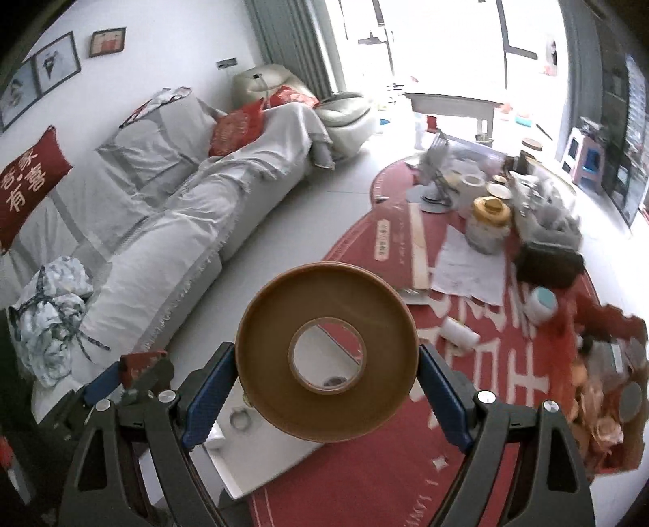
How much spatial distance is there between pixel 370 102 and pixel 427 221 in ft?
6.250

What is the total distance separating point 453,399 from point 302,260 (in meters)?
1.189

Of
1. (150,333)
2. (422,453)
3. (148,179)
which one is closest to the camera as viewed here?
(422,453)

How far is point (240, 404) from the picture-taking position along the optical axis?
0.374 meters

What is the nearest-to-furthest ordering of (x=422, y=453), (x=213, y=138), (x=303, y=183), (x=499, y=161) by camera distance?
(x=422, y=453) < (x=499, y=161) < (x=213, y=138) < (x=303, y=183)

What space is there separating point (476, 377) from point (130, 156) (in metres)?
1.728

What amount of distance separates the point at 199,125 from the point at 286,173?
777 millimetres

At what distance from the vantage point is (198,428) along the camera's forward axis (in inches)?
2.63

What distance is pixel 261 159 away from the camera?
112.7 cm

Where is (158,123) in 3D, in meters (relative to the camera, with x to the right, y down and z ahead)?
(-1.042, -0.951, 1.066)

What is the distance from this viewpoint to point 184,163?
1.224 metres

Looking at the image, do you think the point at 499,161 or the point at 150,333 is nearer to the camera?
the point at 499,161

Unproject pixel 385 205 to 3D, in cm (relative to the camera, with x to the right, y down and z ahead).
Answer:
(15.0, -18.4, 61.2)

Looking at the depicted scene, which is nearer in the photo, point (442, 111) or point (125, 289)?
point (125, 289)

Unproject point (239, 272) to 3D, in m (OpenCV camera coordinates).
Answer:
(-0.468, -0.026, 1.274)

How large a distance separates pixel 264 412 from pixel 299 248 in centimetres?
122.9

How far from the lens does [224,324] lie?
1072 millimetres

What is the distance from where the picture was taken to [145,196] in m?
1.064

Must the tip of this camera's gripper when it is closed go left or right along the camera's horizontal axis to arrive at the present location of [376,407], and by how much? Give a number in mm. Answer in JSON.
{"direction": "right", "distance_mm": 22}

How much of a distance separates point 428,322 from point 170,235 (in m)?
0.919

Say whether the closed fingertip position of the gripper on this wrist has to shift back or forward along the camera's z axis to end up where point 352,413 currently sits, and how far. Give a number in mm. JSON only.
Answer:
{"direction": "back", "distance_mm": 25}

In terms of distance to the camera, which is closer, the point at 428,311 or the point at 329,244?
the point at 428,311

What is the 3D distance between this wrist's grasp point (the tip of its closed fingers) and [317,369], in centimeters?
28.8

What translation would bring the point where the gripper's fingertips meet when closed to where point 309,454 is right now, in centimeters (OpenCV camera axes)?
(-2.7, 21.9, 16.6)

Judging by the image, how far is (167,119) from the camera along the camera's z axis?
3.620ft

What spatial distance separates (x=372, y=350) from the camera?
0.110 m

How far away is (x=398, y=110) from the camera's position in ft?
8.529
